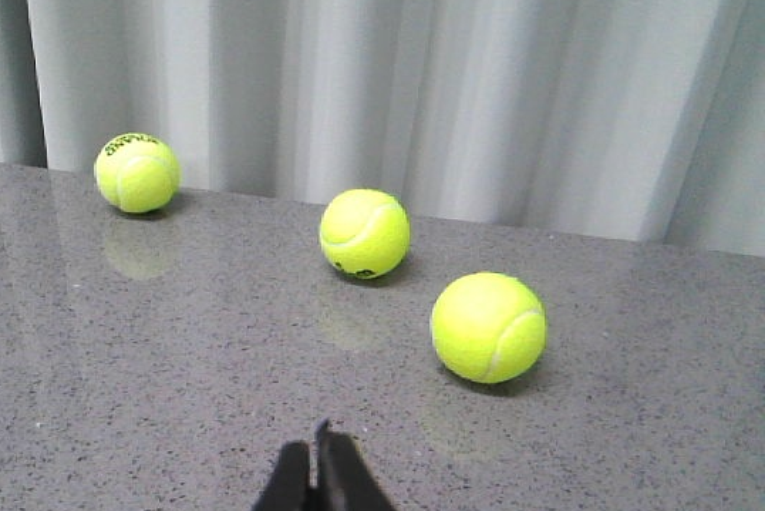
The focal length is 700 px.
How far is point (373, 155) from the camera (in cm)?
64.0
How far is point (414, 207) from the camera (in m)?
0.672
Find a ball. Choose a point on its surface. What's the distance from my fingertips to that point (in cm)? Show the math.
Where the fingertips would meet: pixel (323, 490), depth ≈ 11.7 cm
Ball: pixel (488, 328), depth ≈ 39.5 cm
Forward = object depth - fingertip depth = 39.5 - 11.7 = 27.8 cm
Right of the fingertips ≈ 10.0 cm
Down from the fingertips ≈ -1.5 cm
Total distance = sqrt(forward^2 + right^2 + down^2) = sqrt(27.8^2 + 10.0^2 + (-1.5)^2) = 29.6 cm
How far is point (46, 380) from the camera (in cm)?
40.5
